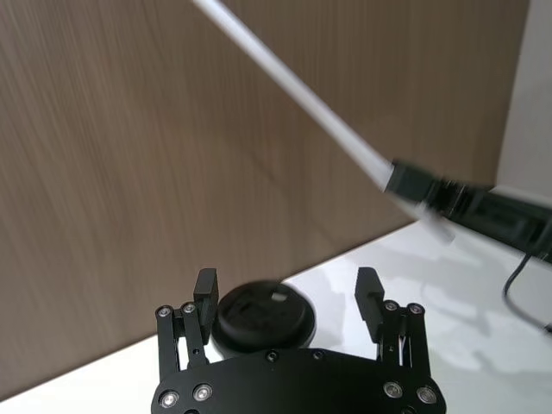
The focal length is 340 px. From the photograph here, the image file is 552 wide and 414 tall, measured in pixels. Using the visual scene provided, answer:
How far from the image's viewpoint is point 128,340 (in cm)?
38.9

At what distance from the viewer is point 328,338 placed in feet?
1.25

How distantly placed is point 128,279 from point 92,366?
0.335 ft

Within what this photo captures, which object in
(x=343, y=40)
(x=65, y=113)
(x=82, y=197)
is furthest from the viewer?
(x=343, y=40)

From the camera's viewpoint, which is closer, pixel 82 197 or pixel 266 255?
pixel 82 197

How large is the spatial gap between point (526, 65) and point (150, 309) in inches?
29.75

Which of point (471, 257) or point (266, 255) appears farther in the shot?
point (471, 257)

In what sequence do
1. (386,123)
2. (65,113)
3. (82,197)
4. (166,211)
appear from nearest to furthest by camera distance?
(65,113) < (82,197) < (166,211) < (386,123)

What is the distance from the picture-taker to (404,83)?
1.580 ft

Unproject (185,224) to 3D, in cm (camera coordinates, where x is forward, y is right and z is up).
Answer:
(37.6, -10.0, -1.5)

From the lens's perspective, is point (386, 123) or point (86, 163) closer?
point (86, 163)

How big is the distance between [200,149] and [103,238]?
13.1 cm

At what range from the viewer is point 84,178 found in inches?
12.15

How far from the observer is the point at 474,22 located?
521mm

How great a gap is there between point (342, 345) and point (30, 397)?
1.060 feet

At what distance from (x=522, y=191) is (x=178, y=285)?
2.268 feet

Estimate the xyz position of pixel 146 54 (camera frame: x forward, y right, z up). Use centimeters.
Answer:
(30.4, -11.7, 14.1)

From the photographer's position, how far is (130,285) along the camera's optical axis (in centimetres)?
36.6

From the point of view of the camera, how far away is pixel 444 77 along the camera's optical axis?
524 millimetres

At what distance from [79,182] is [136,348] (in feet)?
0.65

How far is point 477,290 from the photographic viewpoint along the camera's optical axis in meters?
0.43

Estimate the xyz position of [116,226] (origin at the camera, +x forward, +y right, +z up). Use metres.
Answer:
(0.338, -0.159, -0.015)

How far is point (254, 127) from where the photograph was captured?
1.247ft
